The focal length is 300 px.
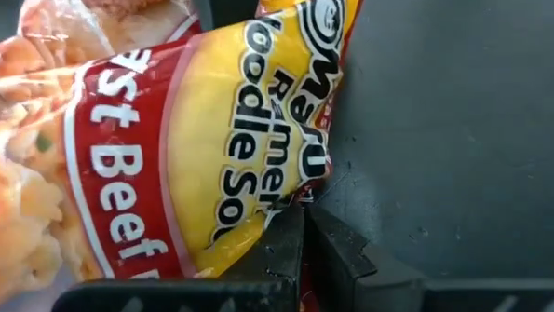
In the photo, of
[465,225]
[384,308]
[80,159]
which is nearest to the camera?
[384,308]

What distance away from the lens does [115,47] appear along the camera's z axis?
95 millimetres

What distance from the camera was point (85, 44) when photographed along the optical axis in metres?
0.09

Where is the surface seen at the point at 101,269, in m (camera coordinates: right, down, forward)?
(-0.046, 0.030, 0.078)

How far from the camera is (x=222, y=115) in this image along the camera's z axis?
0.08 metres

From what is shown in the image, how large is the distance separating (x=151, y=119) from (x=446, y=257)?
0.10 meters

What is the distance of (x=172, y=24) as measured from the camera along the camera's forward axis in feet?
0.32

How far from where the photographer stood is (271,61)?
0.08 metres

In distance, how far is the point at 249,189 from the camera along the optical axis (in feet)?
0.28

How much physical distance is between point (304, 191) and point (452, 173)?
0.05m

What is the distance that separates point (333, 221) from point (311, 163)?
0.060 ft

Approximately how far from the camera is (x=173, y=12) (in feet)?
0.32

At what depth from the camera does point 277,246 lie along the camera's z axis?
71 millimetres

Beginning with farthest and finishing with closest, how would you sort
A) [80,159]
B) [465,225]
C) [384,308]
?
[465,225], [80,159], [384,308]

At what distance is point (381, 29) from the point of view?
0.13 meters

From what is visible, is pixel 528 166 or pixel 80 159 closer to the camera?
pixel 80 159

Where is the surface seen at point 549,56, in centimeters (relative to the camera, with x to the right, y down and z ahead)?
(10.3, -3.8, 11.4)

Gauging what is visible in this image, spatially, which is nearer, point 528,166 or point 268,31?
point 268,31

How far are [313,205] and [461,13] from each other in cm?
10.1

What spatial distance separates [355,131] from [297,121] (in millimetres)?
32

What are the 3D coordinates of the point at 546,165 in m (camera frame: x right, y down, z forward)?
(0.092, 0.003, 0.102)

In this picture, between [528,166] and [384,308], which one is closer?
[384,308]

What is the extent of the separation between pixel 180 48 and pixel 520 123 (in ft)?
0.38
